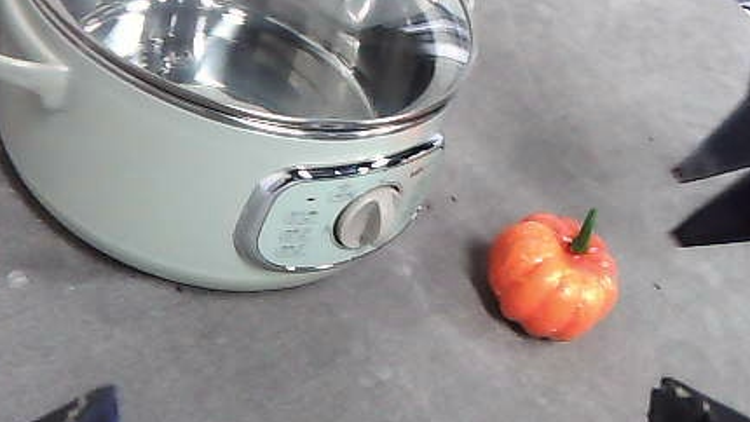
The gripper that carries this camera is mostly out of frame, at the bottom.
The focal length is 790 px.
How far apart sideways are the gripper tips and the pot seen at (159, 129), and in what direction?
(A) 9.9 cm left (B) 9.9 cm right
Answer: A
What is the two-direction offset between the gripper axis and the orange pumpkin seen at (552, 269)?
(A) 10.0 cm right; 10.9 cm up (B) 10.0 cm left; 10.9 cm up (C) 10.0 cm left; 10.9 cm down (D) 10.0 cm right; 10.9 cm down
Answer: D
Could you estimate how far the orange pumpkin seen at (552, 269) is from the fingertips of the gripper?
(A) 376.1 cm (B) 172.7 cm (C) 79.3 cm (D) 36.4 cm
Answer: D
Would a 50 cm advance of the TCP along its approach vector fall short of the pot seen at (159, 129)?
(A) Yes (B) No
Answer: B
